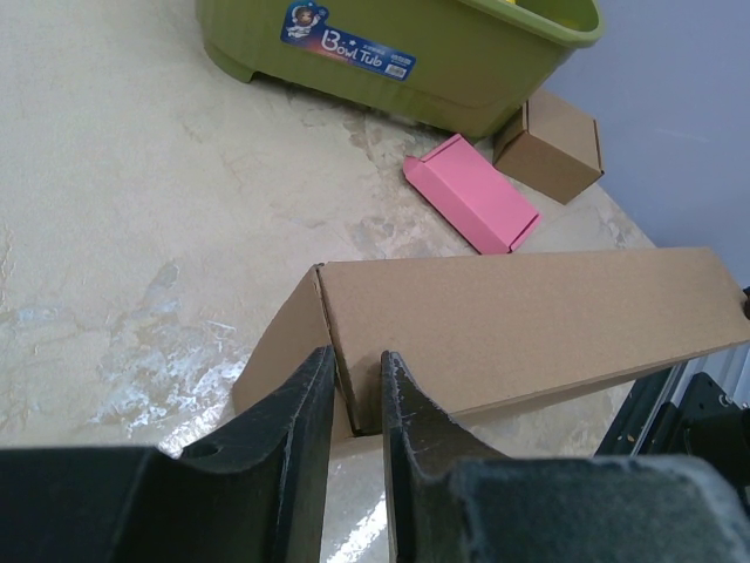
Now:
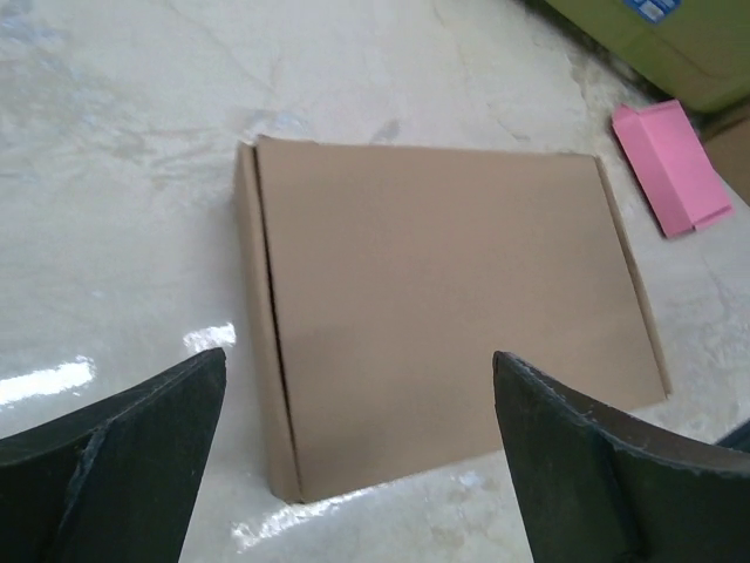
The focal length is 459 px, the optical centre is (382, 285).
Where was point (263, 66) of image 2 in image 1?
out of view
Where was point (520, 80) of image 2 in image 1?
[300, 167]
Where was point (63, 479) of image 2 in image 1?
on the gripper
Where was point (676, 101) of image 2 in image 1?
[458, 135]
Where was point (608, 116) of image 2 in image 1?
[400, 169]
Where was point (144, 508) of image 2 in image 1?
on the gripper
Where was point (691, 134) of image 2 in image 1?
[482, 160]
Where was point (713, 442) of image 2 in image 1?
[598, 445]
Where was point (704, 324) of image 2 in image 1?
hidden
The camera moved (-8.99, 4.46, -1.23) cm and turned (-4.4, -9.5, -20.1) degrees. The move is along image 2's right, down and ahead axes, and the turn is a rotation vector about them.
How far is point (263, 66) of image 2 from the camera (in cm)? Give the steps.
Same point in image 1: out of view, so can't triangulate
Depth ≈ 32.3 cm
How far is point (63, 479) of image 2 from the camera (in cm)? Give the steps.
Same point in image 1: it moves with the camera, so can't triangulate
Depth ≈ 7.2 cm
